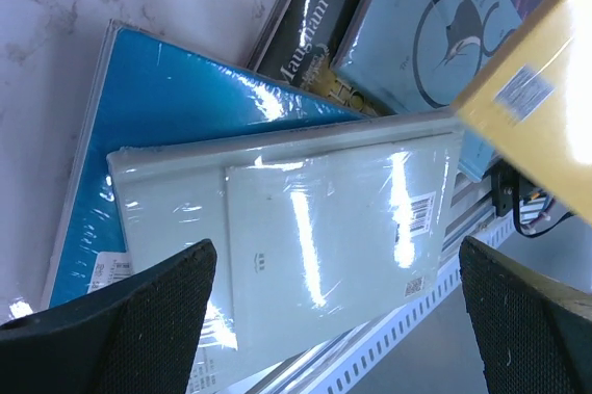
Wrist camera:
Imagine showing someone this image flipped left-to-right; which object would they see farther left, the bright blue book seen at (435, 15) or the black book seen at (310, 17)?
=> the bright blue book
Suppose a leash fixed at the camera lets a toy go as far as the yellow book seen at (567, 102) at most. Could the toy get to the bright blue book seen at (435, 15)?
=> no
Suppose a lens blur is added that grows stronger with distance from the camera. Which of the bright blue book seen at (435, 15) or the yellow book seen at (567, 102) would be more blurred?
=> the bright blue book
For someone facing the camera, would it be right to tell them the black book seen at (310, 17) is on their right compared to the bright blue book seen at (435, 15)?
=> yes
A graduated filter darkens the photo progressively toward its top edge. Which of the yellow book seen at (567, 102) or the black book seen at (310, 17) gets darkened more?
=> the black book
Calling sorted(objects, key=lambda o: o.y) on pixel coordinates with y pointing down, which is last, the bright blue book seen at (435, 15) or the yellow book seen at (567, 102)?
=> the yellow book
